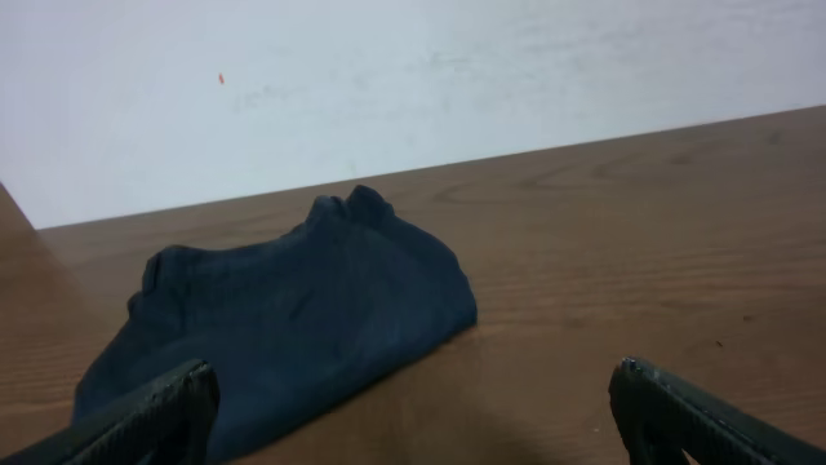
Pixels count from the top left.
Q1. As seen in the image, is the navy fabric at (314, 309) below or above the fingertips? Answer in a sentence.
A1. The navy fabric at (314, 309) appears above the fingertips in the image.

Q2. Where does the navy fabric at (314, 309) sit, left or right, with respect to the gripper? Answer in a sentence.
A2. Relative to my fingers, the navy fabric at (314, 309) is on my left.

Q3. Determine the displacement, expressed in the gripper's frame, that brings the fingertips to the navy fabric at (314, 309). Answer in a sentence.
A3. In the end effector's own frame, reaching the navy fabric at (314, 309) takes a move of 78 millimetres to the left, 120 millimetres down and 190 millimetres forward.

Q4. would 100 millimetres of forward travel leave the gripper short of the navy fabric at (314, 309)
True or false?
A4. True

